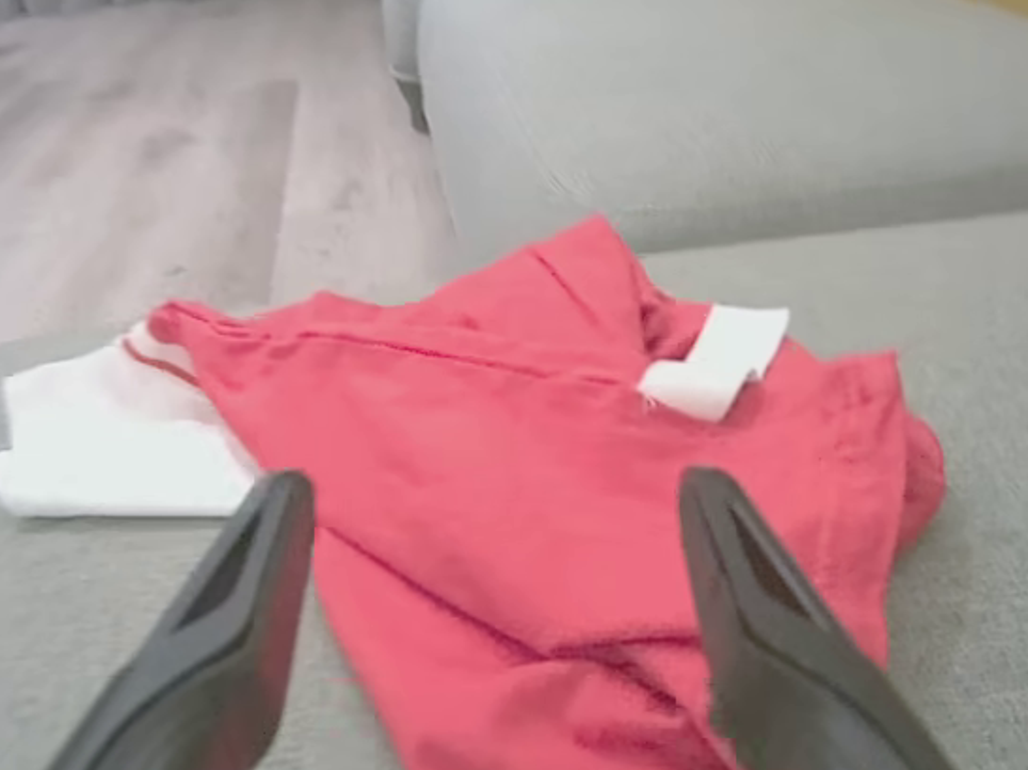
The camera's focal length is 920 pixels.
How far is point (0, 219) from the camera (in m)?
1.599
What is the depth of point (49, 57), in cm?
265.5
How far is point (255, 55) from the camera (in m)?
2.496
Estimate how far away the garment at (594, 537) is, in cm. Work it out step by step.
Physical size ≈ 16.0 cm
Opposite edges: (363, 686), (885, 352)
Apparent size = √((885 - 363)² + (686 - 352)²) = 620 px
Depth = focal length · physical size / apparent size = 920 · 16.0 / 620 = 23.7 cm
